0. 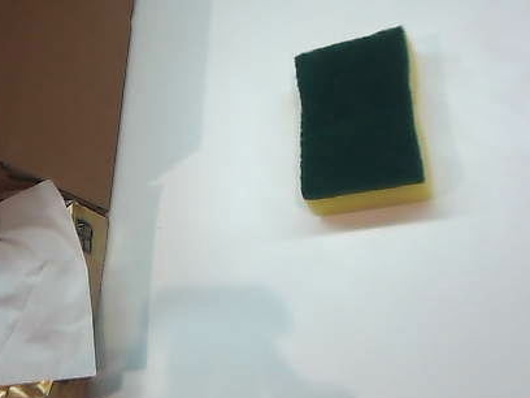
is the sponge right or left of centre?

right

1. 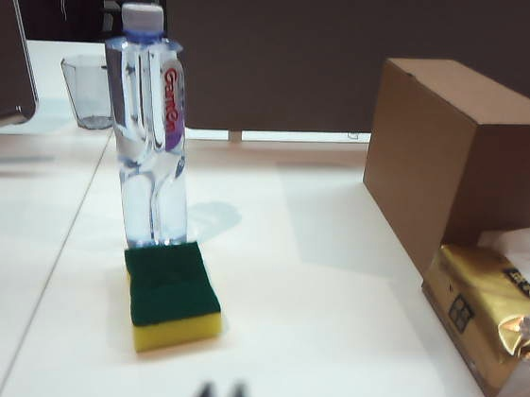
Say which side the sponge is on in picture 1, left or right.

left

